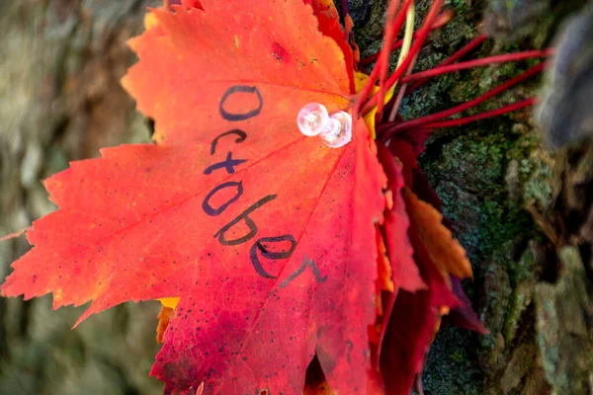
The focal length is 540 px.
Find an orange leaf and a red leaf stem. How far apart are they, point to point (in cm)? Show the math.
Orange leaf: pixel (437, 237), depth: about 13.6 cm
Red leaf stem: pixel (465, 106), depth: about 14.7 cm
Offset in the image plane: about 3.7 cm
Depth offset = 14.7 - 13.6 = 1.1 cm
Straight-line distance = sqrt(offset in the image plane^2 + depth offset^2) = sqrt(3.7^2 + 1.1^2) = 3.9 cm
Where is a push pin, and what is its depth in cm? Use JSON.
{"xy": [325, 124], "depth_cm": 14.4}
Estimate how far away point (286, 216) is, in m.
0.148
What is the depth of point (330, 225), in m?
0.144
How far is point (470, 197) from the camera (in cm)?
16.9
